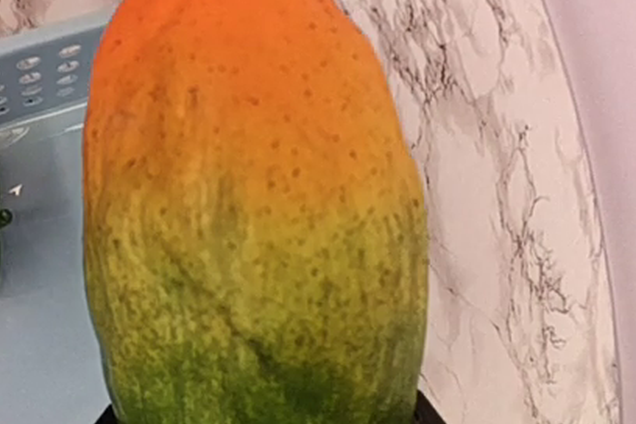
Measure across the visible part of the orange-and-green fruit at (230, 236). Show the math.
Actual span ~ 4.4 cm
Edge pixels: (84, 236), (426, 236)
Span in pixels = 426 - 84 = 342 px
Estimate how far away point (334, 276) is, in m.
0.060
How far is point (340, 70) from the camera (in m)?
0.066
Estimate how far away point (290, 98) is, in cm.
6.2
